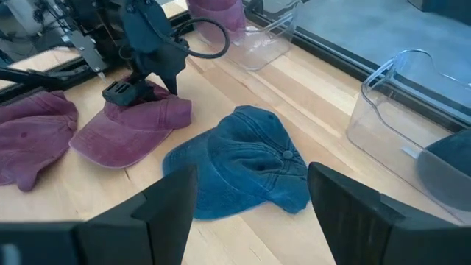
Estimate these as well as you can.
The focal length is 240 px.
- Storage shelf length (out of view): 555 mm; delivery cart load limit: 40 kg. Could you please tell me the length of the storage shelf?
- 555 mm
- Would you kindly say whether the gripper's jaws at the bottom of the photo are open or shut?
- Open
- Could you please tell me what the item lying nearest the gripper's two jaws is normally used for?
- Wearing on the head
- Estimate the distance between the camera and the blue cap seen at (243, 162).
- Maybe 357 mm.
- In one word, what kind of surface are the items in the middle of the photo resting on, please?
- Wood
